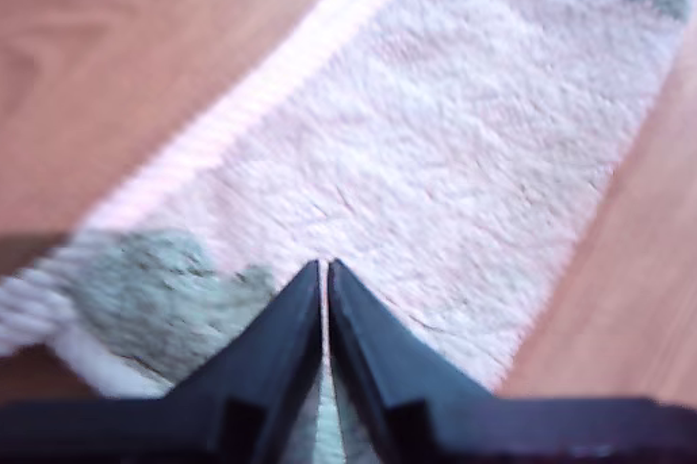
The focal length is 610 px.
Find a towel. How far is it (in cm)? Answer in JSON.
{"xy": [433, 135], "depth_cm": 24.8}
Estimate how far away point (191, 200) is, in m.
0.22
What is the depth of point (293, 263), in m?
0.21
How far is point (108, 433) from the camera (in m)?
0.06
